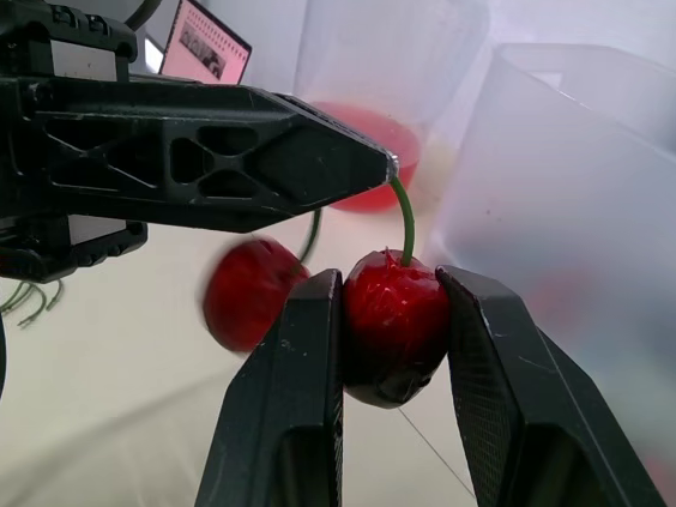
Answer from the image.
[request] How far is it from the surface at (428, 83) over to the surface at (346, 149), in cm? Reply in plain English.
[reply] distance from the surface at (428, 83) to the surface at (346, 149) is roughly 41.6 cm
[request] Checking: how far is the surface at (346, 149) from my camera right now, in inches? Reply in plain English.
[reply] The surface at (346, 149) is at a depth of 3.3 in.
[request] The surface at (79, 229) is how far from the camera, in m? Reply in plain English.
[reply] The distance from the camera to the surface at (79, 229) is 0.103 m.
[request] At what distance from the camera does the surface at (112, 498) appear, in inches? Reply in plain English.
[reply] The surface at (112, 498) lies at roughly 10.5 in from the camera.
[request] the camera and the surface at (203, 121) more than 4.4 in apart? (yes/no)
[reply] No
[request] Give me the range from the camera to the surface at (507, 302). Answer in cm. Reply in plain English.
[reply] The surface at (507, 302) appears at a camera distance of 7.5 cm.
